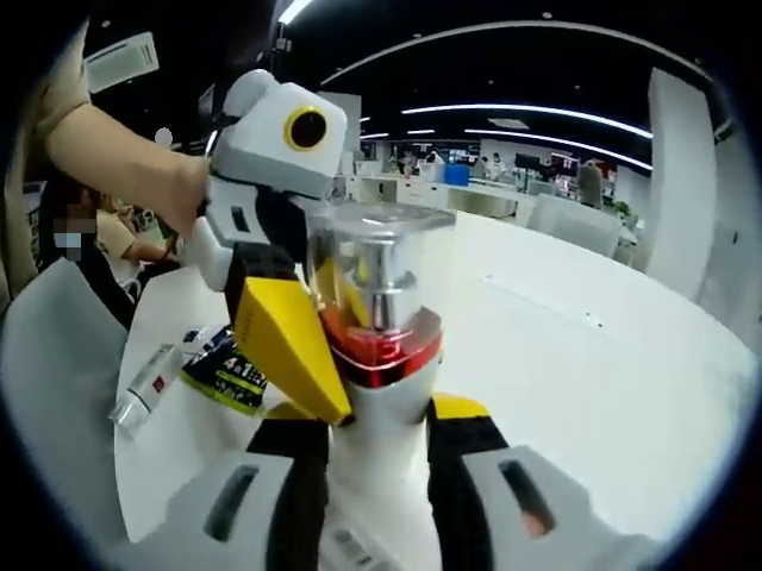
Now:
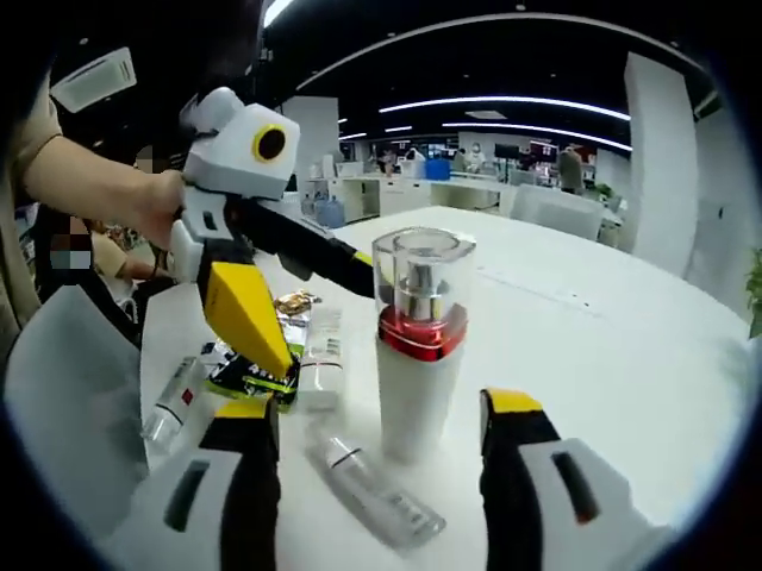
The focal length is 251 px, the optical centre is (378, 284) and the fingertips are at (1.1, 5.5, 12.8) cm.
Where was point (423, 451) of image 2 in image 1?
[384, 480]
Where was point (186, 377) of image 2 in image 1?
[160, 364]
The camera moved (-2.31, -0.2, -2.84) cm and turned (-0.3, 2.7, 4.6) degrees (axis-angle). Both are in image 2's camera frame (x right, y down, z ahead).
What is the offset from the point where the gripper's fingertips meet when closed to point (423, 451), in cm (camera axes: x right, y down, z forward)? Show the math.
In image 1: (384, 480)
Lens distortion: too large to triangulate
Estimated depth ≈ 15.2 cm
Right of the camera ≈ 3.2 cm
Down from the camera ≈ 12.2 cm
Offset = (right, down, depth) - fingertips = (3.2, 12.2, 15.2) - (1.1, 5.5, 12.8) = (2.1, 6.7, 2.4) cm
Between the fingers? no
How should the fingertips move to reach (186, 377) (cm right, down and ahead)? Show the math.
In image 1: (160, 364)
Lens distortion: too large to triangulate
Estimated depth ≈ 19.6 cm
Right of the camera ≈ -20.7 cm
Down from the camera ≈ 10.0 cm
Offset = (right, down, depth) - fingertips = (-20.7, 10.0, 19.6) - (1.1, 5.5, 12.8) = (-21.8, 4.5, 6.8) cm
Between the fingers? no
